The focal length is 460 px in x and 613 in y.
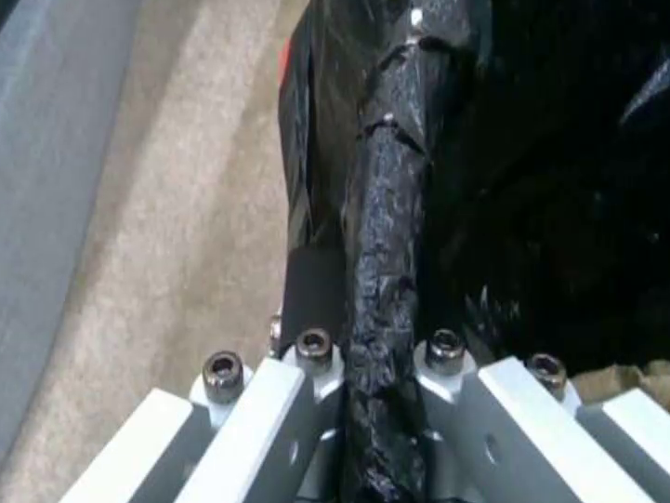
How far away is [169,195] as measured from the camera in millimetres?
541

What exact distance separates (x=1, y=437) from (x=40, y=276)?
0.12 meters

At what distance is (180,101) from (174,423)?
0.57 metres

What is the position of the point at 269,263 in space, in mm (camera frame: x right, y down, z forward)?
(-73, 10, 504)

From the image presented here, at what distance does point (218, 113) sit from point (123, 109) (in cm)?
13.3

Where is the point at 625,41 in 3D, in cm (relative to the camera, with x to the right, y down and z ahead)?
(11.0, -6.0, 17.4)

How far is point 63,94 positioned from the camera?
46.6 centimetres

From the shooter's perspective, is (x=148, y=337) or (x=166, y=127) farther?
(x=166, y=127)

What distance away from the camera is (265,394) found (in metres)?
0.09

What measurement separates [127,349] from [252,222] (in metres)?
0.17

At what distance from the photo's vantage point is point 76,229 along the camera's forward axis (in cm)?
50.1

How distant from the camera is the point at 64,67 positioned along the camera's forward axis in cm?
46.3

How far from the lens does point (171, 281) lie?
1.637 ft

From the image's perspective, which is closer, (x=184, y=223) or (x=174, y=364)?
(x=174, y=364)

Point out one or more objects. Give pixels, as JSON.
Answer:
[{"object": "black bag", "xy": [517, 123]}]

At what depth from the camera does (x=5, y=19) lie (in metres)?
0.39

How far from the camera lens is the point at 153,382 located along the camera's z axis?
0.46 metres

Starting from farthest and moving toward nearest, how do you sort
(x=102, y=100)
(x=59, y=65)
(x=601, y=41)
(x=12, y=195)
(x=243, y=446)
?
1. (x=102, y=100)
2. (x=59, y=65)
3. (x=12, y=195)
4. (x=601, y=41)
5. (x=243, y=446)
